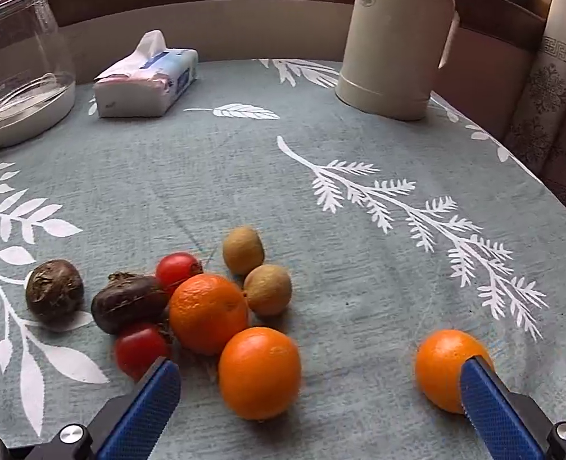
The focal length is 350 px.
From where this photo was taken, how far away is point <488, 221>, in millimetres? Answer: 264 mm.
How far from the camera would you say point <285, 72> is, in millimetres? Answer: 477 mm.
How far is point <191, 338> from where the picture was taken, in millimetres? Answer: 151 mm.
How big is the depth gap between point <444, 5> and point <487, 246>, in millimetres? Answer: 71 mm.
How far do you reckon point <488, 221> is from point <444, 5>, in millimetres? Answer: 262 mm.
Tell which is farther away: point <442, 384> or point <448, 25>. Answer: Point <448, 25>.
